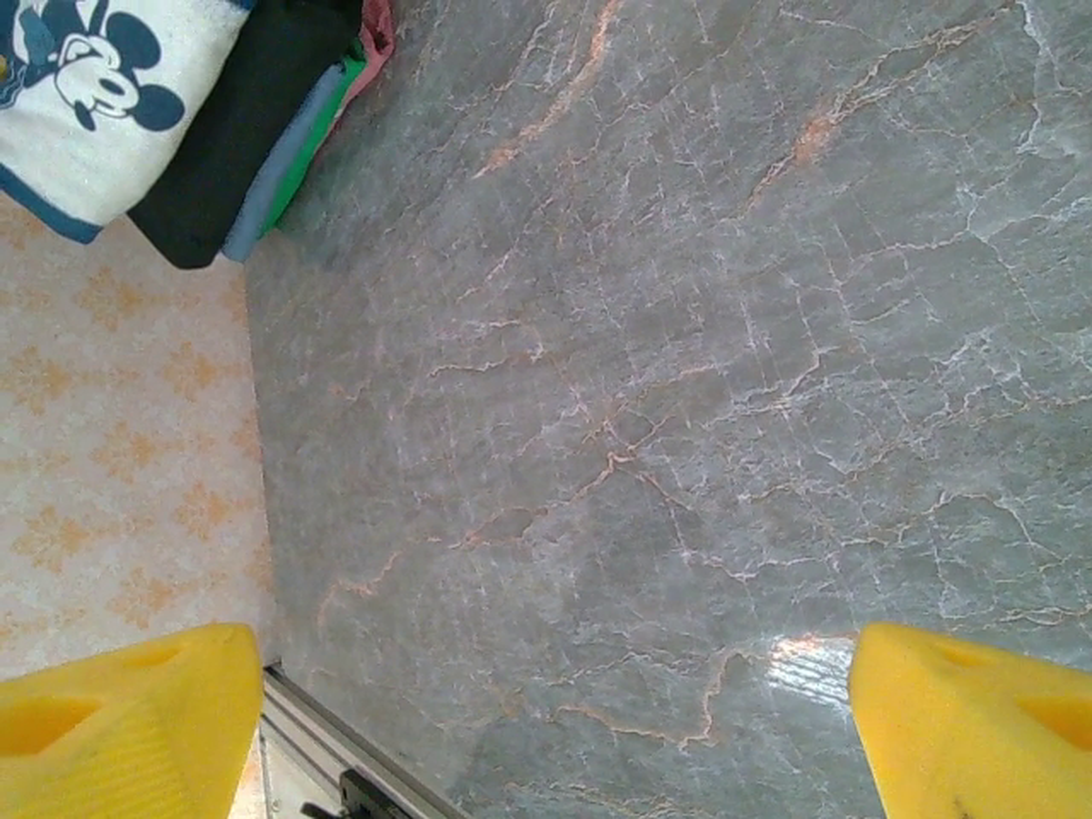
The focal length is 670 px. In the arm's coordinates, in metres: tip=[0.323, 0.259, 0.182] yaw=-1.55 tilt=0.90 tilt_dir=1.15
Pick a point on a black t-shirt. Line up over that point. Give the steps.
Black t-shirt: pixel (256, 120)
Where the gripper would land: (955, 481)
Error right in the image ~ -0.347 m
Error up in the image ~ 0.165 m
Image right, in the arm's axes = (cos(yaw), sin(yaw)) = (cos(-1.55), sin(-1.55)) = (0.021, -1.000)
Image up, in the arm's axes = (-sin(yaw), cos(yaw)) = (1.000, 0.021)
Move = error right * image right + error up * image up = -0.347 * (0.021, -1.000) + 0.165 * (1.000, 0.021) = (0.158, 0.350) m
Goal = tip + move = (0.323, 0.259) + (0.158, 0.350) = (0.481, 0.609) m
Length of the move = sqrt(0.158**2 + 0.350**2) = 0.384 m
Lined up to begin with (within 0.02 m)? 0.384 >= 0.02, so no
